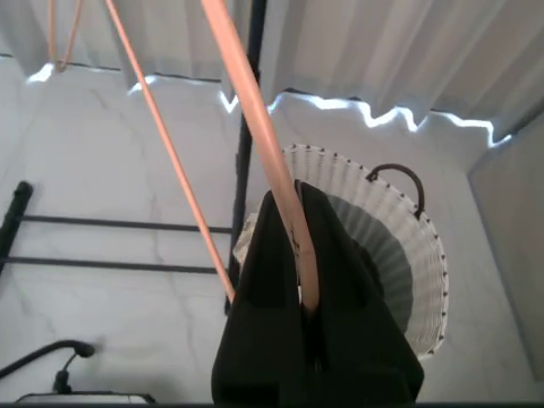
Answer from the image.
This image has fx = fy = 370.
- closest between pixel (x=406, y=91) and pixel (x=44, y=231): pixel (x=44, y=231)
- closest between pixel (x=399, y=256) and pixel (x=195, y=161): pixel (x=399, y=256)
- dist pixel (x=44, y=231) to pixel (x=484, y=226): 5.0 ft
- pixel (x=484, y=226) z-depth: 4.6 ft
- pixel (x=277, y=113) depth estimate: 4.9 ft
